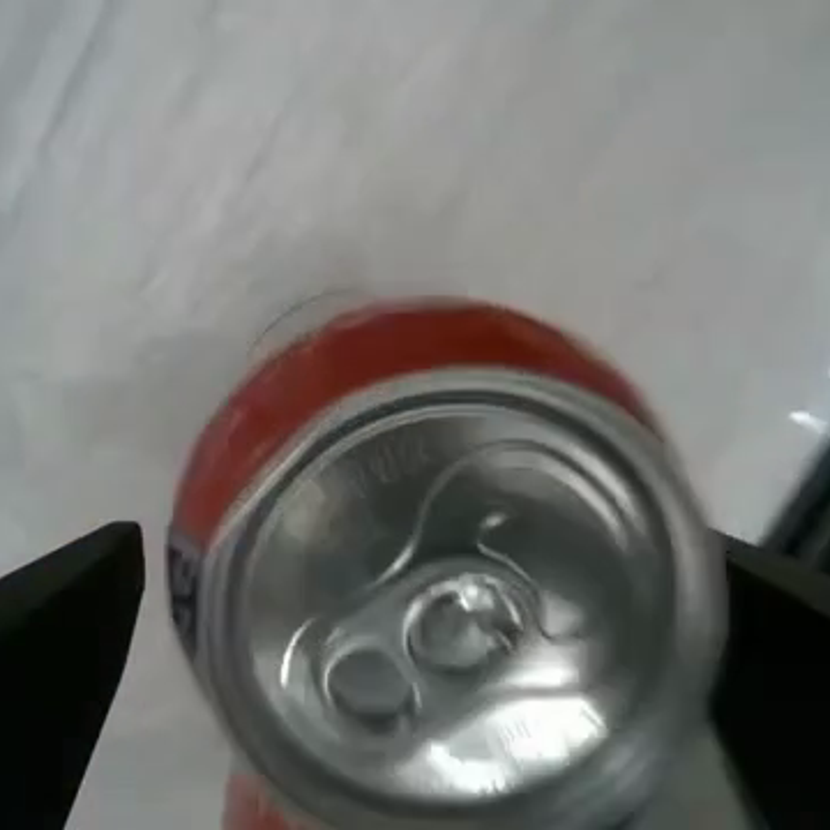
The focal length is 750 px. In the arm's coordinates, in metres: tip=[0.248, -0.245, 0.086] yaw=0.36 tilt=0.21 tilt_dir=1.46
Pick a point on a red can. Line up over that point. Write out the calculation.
Red can: at (448, 612)
Going straight down, the gripper lands at: (396, 552)
Offset right in the picture ≈ -0.002 m
Offset up in the picture ≈ 0.008 m (measured in the arm's xy plane; from this camera angle, the point appears below the landing spot)
Picture right, in the arm's axes = (cos(yaw), sin(yaw)) = (cos(0.36), sin(0.36)) = (0.936, 0.352)
Picture up, in the arm's axes = (-sin(yaw), cos(yaw)) = (-0.352, 0.936)
Move = offset right × picture right + offset up × picture up = -0.002 × (0.936, 0.352) + 0.008 × (-0.352, 0.936) = (-0.005, 0.007) m
New position = tip + move = (0.248, -0.245) + (-0.005, 0.007) = (0.243, -0.238) m
Distance to move = √((-0.005)² + 0.007²) = 0.009 m
Lined up before the move (within 0.02 m)? 0.009 < 0.02, so yes
